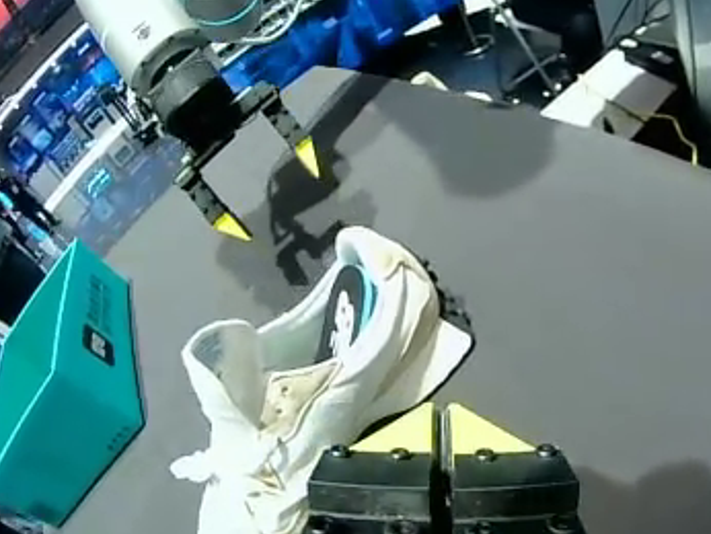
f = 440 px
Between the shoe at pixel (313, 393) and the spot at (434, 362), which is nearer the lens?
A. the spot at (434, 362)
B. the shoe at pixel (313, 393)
B. the shoe at pixel (313, 393)
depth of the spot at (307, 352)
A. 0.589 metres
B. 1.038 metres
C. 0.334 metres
C. 0.334 metres
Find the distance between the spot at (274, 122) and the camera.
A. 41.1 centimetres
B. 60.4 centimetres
A. 41.1 centimetres
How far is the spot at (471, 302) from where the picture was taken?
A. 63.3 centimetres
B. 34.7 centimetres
B. 34.7 centimetres
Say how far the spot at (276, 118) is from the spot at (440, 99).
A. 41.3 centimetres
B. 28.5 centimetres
B. 28.5 centimetres
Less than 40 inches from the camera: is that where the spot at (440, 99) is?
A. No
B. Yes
B. Yes
